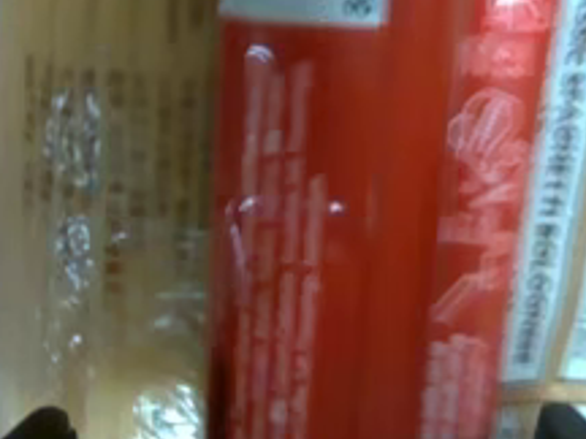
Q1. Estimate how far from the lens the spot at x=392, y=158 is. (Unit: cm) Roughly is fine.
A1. approximately 8 cm

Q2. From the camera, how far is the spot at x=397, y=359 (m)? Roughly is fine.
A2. approximately 0.08 m

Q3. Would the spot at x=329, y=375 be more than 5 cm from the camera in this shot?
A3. yes

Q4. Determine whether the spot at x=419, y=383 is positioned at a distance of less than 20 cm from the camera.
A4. yes

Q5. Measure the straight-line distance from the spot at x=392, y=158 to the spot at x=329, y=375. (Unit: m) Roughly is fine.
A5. approximately 0.02 m

